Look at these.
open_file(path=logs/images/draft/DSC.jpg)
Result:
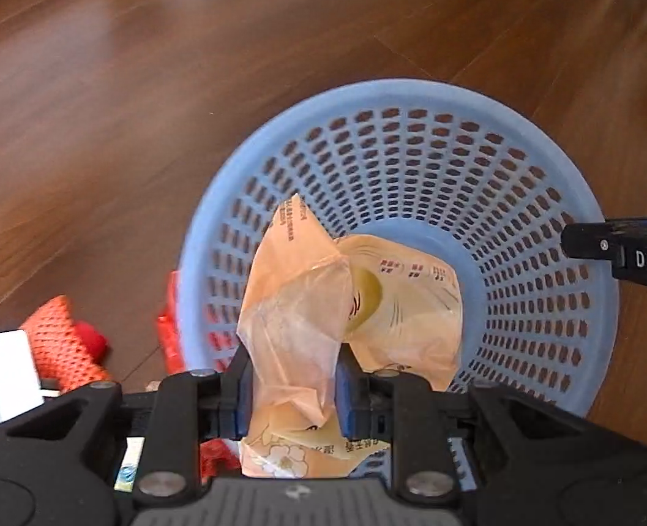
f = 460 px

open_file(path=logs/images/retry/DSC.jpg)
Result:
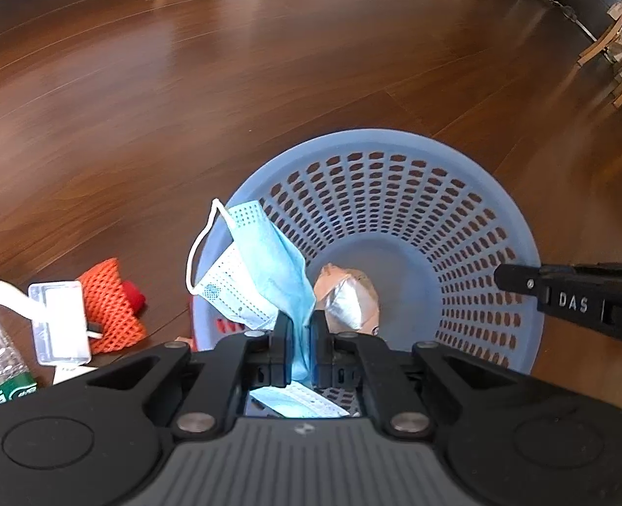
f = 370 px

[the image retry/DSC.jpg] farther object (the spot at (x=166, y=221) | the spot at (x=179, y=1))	the spot at (x=179, y=1)
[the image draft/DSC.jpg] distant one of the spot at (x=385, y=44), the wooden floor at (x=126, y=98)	the spot at (x=385, y=44)
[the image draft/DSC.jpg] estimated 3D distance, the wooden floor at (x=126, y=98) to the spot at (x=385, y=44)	40 centimetres
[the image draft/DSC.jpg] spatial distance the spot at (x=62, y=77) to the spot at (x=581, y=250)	58 centimetres
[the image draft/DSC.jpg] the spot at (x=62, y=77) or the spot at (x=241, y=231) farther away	the spot at (x=62, y=77)
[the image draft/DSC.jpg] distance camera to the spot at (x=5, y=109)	42 centimetres
